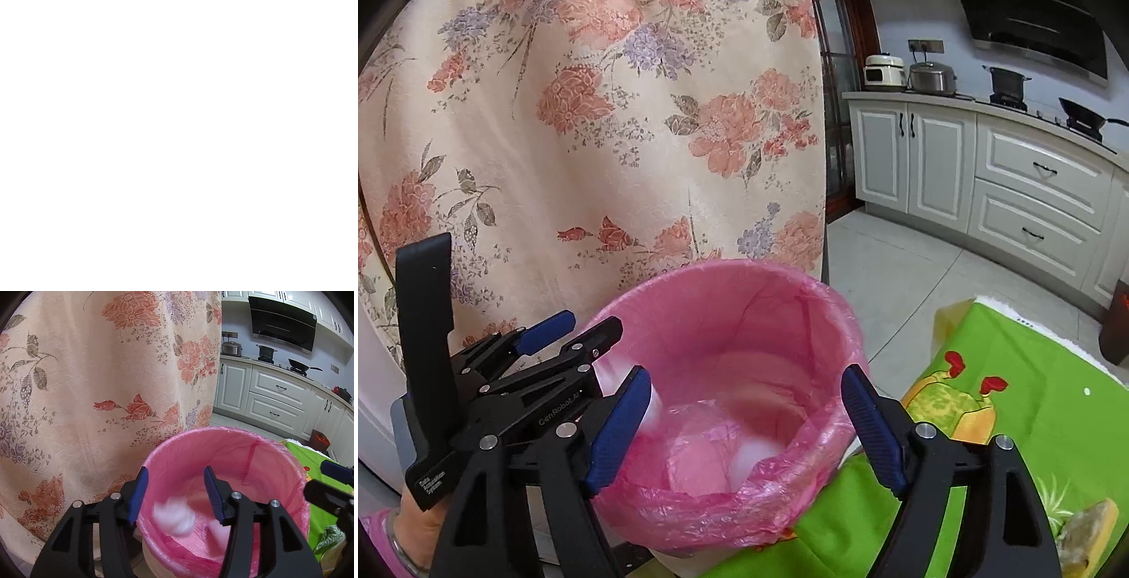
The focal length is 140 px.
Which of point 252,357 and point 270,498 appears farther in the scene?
point 252,357

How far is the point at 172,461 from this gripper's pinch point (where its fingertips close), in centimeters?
9.0

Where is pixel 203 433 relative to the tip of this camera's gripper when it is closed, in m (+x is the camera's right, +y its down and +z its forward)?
(0.047, -0.041, 0.102)

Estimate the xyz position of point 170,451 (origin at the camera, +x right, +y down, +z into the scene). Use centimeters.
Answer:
(-0.9, 2.3, 20.9)

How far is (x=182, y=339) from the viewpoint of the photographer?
0.782 feet

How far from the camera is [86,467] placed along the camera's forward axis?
0.179 meters

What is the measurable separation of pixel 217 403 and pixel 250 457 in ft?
5.136

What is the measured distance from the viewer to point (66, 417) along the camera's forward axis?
0.132 metres

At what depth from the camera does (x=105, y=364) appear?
144 millimetres

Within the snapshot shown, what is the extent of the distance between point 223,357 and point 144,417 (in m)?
1.526

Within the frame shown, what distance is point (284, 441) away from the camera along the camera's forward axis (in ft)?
1.067

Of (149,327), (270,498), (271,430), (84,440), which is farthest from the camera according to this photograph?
(271,430)

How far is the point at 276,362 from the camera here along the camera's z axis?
4.203 feet

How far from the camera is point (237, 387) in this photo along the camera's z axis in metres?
1.401

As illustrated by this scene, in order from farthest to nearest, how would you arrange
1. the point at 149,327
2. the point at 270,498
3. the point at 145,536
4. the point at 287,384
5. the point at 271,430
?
the point at 271,430 > the point at 287,384 > the point at 270,498 > the point at 149,327 > the point at 145,536

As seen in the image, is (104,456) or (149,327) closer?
(149,327)

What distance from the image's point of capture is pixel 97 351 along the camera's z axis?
0.422ft

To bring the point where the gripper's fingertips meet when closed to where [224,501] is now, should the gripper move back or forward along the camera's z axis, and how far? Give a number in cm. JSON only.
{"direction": "back", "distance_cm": 5.9}

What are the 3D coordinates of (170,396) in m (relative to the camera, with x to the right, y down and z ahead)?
(-0.009, -0.068, 0.225)

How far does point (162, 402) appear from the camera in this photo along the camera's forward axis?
21.5 cm

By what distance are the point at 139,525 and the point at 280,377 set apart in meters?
1.621

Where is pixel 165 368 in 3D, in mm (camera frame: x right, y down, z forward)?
(-17, -104, 190)

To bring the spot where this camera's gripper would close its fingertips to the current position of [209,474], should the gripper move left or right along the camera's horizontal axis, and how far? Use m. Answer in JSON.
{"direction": "right", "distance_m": 0.026}

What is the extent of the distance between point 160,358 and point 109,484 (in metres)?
0.239

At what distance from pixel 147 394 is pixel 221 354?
1.645m

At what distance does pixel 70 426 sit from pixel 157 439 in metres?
0.151

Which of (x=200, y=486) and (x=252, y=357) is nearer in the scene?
(x=200, y=486)
